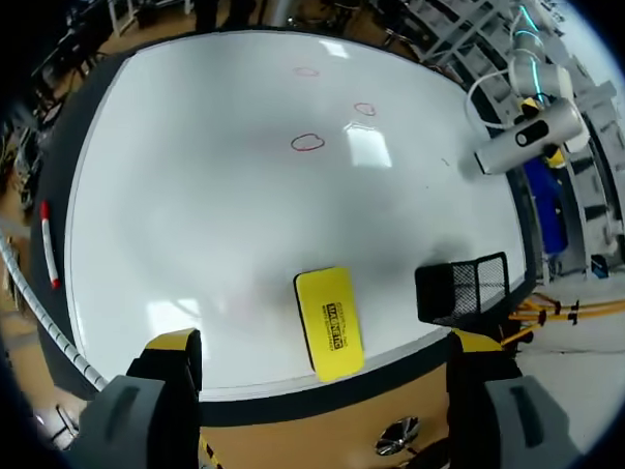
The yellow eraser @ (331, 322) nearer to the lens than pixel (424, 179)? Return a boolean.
True
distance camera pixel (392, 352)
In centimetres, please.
22.3
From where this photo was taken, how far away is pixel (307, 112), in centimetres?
26.0
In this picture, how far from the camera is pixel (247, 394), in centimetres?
17.5
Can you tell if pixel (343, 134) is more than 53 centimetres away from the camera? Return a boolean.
False
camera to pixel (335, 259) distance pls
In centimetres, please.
22.8
